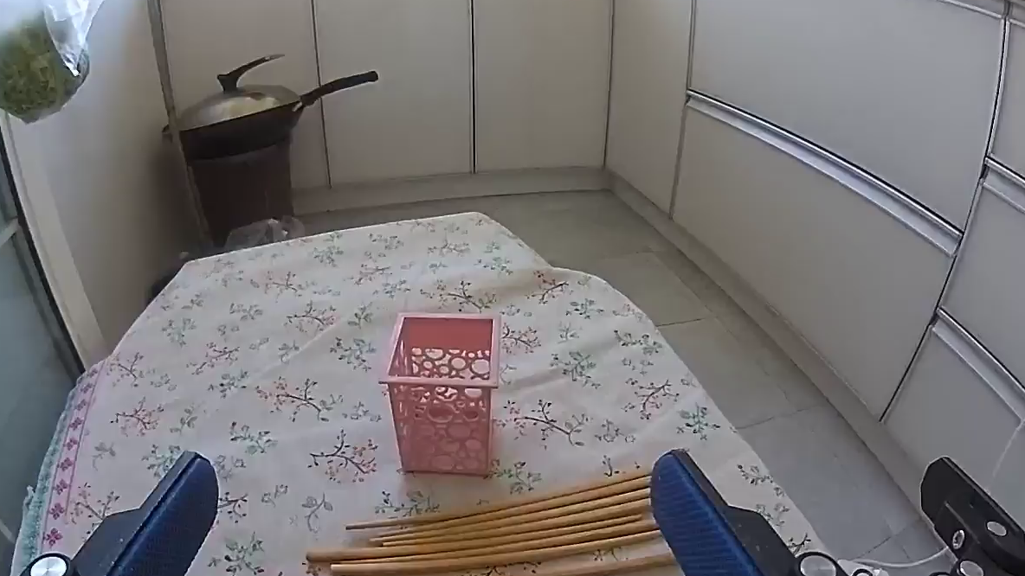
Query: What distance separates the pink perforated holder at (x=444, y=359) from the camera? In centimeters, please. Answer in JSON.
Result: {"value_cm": 40.8}
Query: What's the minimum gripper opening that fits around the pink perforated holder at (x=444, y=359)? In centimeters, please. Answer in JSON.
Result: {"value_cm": 6.8}
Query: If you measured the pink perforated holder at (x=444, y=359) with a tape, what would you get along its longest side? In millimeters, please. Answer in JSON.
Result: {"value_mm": 120}
